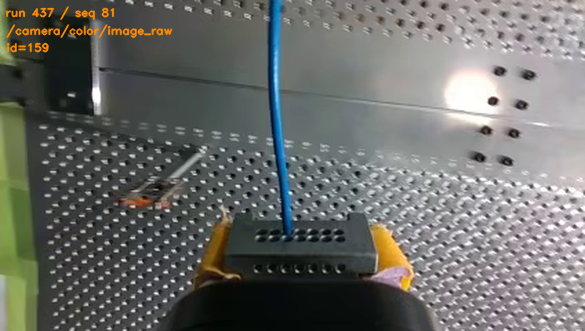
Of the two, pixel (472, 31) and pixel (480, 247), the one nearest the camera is pixel (472, 31).
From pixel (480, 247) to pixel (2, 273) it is 58 centimetres.
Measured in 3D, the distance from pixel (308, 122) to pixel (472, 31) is 19 centimetres.
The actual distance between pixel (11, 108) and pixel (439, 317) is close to 55 centimetres.
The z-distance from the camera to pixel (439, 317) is 51 centimetres.
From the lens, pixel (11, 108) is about 46 centimetres away.
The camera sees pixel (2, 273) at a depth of 52 centimetres.
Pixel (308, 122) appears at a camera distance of 45 centimetres.
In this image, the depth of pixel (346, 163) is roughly 46 centimetres.
